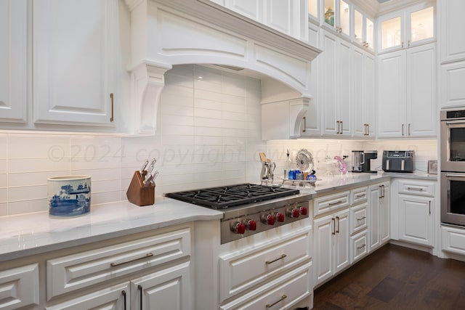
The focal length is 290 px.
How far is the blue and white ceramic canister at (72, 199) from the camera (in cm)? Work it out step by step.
Opposite edges: (47, 195), (91, 195)
True size ≈ 22.3 cm
Apparent size = 91 - 47 = 44 px
Distance = focal length × true size / apparent size = 290 × 22.3 / 44 = 147.0 cm
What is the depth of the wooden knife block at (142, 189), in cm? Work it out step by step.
Opposite edges: (138, 170), (138, 206)
True size ≈ 22.0 cm
Apparent size = 206 - 170 = 36 px
Distance = focal length × true size / apparent size = 290 × 22.0 / 36 = 177.2 cm
